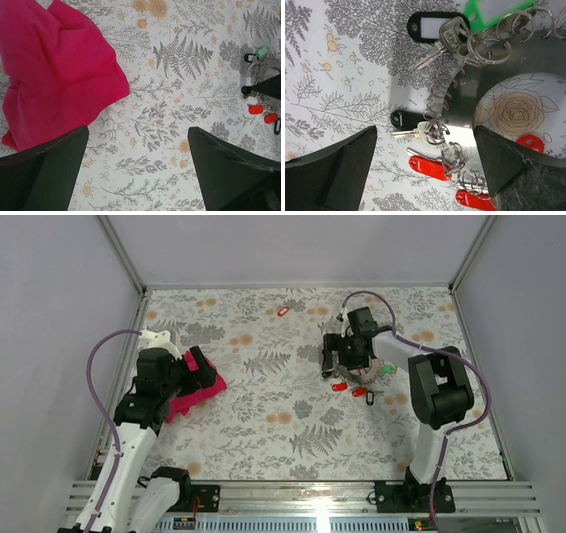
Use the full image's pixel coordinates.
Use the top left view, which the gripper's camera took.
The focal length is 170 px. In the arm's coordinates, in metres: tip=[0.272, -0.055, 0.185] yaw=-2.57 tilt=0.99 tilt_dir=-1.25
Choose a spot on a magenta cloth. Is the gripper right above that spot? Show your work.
Magenta cloth: pixel (52, 66)
Going straight down, the gripper lands at: (104, 124)
Error right in the image ≈ -0.083 m
Error up in the image ≈ 0.082 m
Image right, in the arm's axes = (cos(yaw), sin(yaw)) = (cos(-2.57), sin(-2.57)) = (-0.841, -0.541)
Image up, in the arm's axes = (-sin(yaw), cos(yaw)) = (0.541, -0.841)
Move = error right × image right + error up × image up = -0.083 × (-0.841, -0.541) + 0.082 × (0.541, -0.841) = (0.114, -0.024) m
Target = tip + move = (0.272, -0.055) + (0.114, -0.024) = (0.386, -0.079) m
Distance to move = √(0.114² + (-0.024)²) = 0.116 m
Lined up (within 0.02 m)? 0.116 ≥ 0.02, so no
